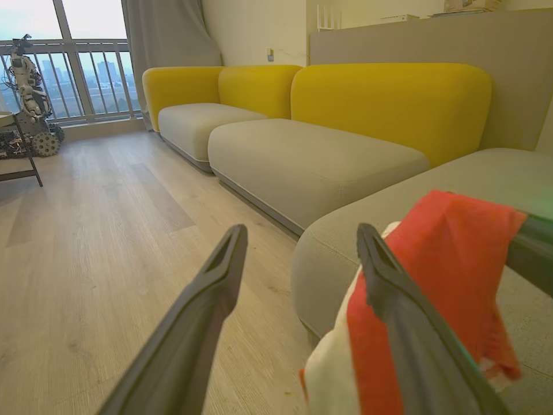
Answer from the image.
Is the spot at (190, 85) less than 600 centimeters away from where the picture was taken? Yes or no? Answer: Yes.
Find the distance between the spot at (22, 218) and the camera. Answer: 151.9 centimeters.
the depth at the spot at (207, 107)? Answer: 225.2 centimeters.
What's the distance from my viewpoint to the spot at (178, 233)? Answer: 131.0 centimeters.
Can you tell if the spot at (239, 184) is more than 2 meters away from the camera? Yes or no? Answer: No.
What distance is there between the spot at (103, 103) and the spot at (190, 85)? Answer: 133.4 centimeters.
